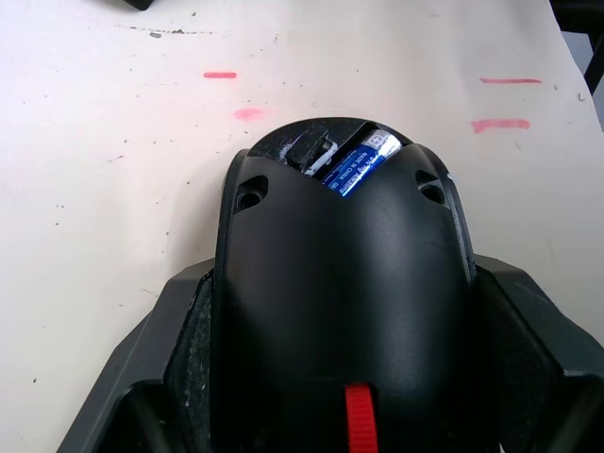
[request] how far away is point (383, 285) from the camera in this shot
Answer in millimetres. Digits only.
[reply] 76
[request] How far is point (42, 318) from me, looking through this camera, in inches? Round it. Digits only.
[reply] 4
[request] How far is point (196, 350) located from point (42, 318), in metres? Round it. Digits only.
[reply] 0.06
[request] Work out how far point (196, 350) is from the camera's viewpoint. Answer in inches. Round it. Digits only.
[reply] 3
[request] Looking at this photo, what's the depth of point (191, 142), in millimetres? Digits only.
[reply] 119
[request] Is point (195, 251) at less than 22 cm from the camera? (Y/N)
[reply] Y
